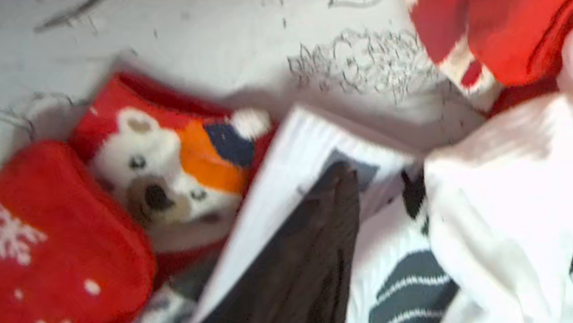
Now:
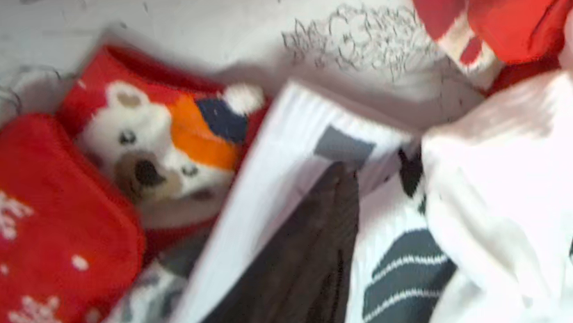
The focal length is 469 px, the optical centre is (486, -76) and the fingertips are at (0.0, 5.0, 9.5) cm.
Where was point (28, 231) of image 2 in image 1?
[42, 256]
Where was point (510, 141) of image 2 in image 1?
[509, 163]
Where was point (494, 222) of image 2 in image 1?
[495, 242]
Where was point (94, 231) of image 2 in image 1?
[106, 255]
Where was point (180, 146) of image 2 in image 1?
[189, 170]
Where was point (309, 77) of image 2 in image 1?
[315, 102]
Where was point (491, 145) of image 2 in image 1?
[491, 167]
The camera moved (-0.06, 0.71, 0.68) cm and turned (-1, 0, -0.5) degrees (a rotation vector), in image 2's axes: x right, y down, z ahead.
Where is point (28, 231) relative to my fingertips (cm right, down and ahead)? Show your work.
Same point in image 1: (42, 256)
Lens distortion: small
With the camera's turn undone = (42, 256) rotated by (1, 0, 0.5) degrees = (45, 240)
Parallax in x = 45 - 28 = 17 px
Pixels from centre = 45 - 486 = -441 px
Depth = (focal length · move right - pixels from centre · move ahead) / parallax = (469 · (-0.06) - (-441) · 0.68) / 17 = (-28.14 - (-299.88)) / 17 = 271.74 / 17 = 16.0 cm
Right of the camera ≈ -15.6 cm
Down from the camera ≈ 9.9 cm
From the fingertips = (right, down, depth) - fingertips = (-15.6, 9.9, 16.0) - (0.0, 5.0, 9.5) = (-15.6, 4.9, 6.5) cm
Is that point where the fingertips would close? no
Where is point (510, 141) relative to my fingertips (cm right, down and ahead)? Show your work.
Same point in image 1: (509, 163)
Lens distortion: small, but non-square pixels can throw off triangulation
Estimated depth ≈ 17.9 cm
Right of the camera ≈ 0.9 cm
Down from the camera ≈ 7.8 cm
From the fingertips = (right, down, depth) - fingertips = (0.9, 7.8, 17.9) - (0.0, 5.0, 9.5) = (0.9, 2.8, 8.4) cm
Is that point where the fingertips would close? no
